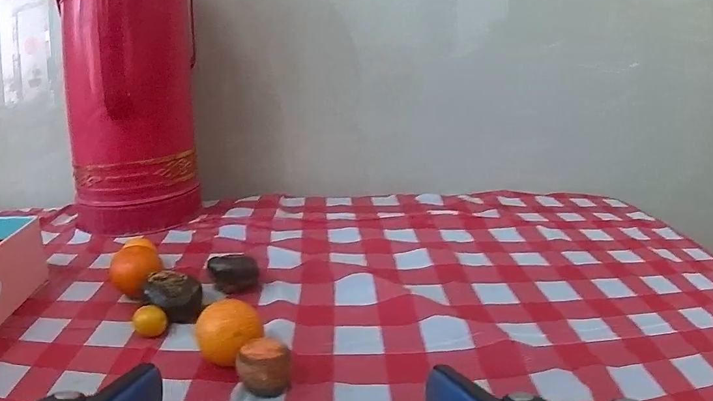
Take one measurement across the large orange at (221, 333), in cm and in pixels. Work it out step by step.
Physical size ≈ 3.8 cm
Edges: (201, 353), (250, 306)
Apparent size = √((250 − 201)² + (353 − 306)²) = 68 px
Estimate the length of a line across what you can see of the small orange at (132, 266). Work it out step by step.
Physical size ≈ 3.9 cm
Edges: (115, 285), (150, 248)
Apparent size = √((150 − 115)² + (285 − 248)²) = 51 px
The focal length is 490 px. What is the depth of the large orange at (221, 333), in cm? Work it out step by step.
Distance = focal length × physical size / apparent size = 490 × 3.8 / 68 = 27.4 cm
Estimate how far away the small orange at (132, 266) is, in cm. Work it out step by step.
Distance = focal length × physical size / apparent size = 490 × 3.9 / 51 = 37.5 cm
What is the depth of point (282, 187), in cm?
62.2
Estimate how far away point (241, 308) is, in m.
0.27
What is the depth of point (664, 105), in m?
0.54
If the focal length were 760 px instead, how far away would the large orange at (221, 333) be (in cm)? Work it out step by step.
Distance = focal length × physical size / apparent size = 760 × 3.8 / 68 = 42.5 cm
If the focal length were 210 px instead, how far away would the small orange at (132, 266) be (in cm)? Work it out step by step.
Distance = focal length × physical size / apparent size = 210 × 3.9 / 51 = 16.1 cm
